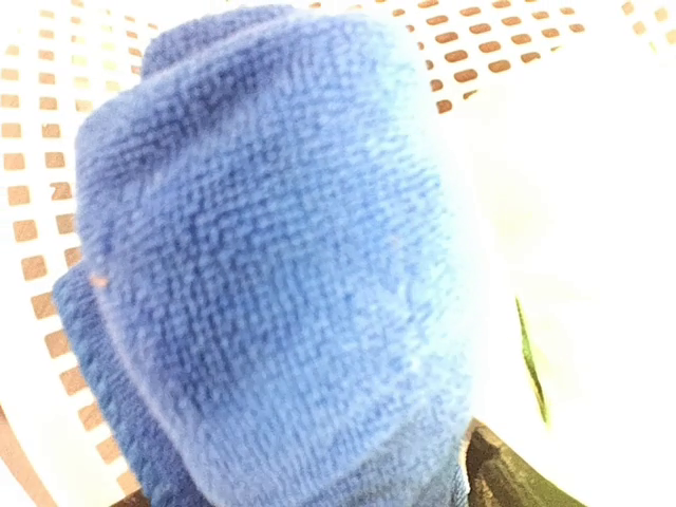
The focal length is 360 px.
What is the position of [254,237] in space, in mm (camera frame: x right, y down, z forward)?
(-14, -4, 53)

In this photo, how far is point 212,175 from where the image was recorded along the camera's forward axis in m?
0.052

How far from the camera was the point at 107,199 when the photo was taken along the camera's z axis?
0.052 m

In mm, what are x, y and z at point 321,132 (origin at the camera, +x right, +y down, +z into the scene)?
(-4, -21, 54)

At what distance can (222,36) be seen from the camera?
5.4cm

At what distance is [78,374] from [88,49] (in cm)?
11.4

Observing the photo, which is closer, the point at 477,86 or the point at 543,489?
the point at 543,489

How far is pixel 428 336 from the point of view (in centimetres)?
6.3

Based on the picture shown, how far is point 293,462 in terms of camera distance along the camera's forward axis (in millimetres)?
56

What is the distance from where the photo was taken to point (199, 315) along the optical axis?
0.053 m

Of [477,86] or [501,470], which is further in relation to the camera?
[477,86]

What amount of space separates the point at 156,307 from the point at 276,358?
0.022 metres

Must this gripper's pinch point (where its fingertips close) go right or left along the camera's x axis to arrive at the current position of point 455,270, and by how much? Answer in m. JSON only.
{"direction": "right", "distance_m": 0.020}

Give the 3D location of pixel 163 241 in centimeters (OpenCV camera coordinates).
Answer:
(-3.0, -0.4, 5.2)

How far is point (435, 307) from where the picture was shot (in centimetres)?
6.4

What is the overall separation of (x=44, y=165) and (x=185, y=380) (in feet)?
0.263

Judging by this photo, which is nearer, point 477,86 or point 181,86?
point 181,86

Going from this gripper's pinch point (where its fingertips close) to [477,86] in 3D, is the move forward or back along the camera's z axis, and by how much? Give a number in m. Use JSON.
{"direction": "forward", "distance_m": 0.032}

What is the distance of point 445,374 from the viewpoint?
0.214 feet

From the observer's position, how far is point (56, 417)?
0.062 meters

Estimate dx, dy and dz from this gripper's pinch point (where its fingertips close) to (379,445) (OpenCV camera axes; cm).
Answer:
(0.5, -1.9, -3.2)

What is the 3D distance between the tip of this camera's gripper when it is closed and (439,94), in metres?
0.130

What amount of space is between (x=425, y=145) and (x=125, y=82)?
0.120 meters

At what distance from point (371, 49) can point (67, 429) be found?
0.109 metres

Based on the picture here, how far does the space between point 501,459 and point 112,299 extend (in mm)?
90
